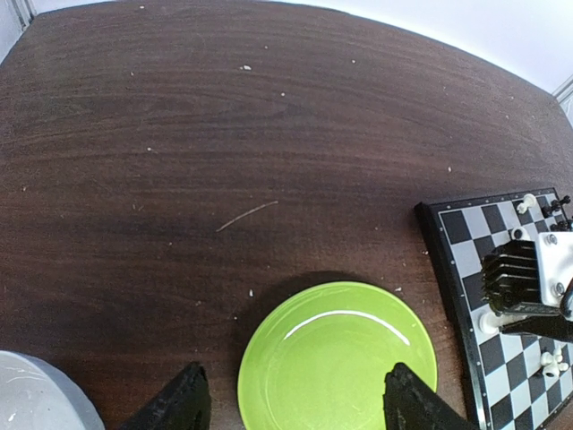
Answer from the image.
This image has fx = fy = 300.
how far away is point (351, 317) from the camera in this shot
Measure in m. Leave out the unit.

0.216

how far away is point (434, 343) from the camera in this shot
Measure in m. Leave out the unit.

0.228

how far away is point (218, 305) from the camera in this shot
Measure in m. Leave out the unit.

0.206

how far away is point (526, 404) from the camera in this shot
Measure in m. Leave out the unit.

0.204

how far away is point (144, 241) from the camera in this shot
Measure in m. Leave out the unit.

0.211

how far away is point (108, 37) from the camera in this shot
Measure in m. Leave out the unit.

0.283

